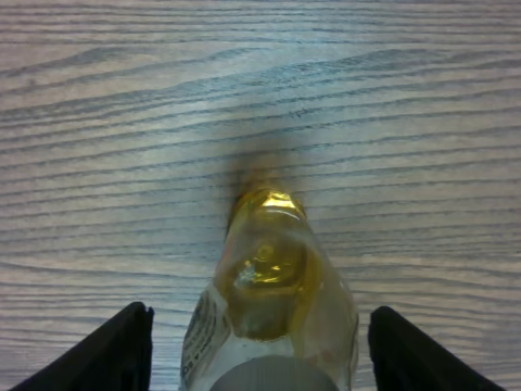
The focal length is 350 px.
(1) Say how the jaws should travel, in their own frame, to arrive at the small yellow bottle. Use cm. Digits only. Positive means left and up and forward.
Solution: (-0.1, +1.6, -1.2)
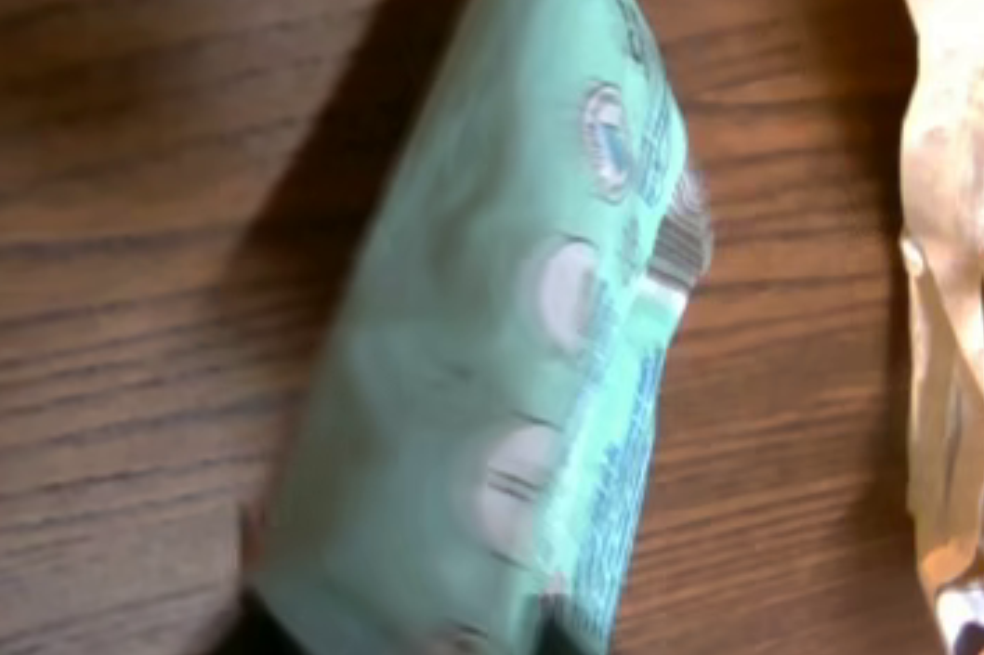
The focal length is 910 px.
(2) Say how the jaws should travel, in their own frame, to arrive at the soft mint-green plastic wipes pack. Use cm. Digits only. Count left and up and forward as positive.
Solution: (-0.6, +2.5, -0.8)
